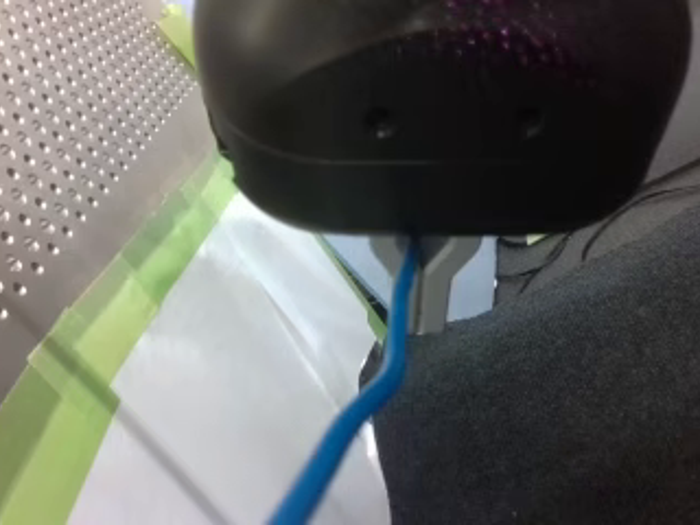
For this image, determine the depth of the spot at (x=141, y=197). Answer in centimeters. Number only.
46.0
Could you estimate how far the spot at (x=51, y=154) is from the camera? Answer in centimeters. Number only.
39.5
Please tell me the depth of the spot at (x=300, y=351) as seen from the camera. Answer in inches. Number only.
24.1
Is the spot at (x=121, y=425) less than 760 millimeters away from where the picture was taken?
Yes.
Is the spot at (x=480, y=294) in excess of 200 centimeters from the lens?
No.
